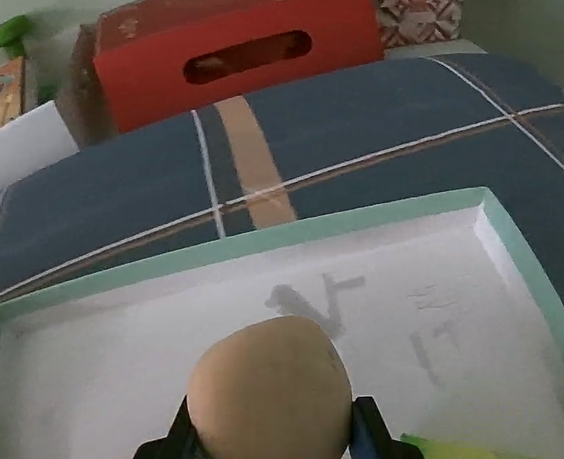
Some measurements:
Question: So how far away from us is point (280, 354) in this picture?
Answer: Approx. 10 centimetres.

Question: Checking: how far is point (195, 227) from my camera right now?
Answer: Approx. 26 centimetres.

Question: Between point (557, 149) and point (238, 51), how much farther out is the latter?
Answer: Approx. 18 centimetres.

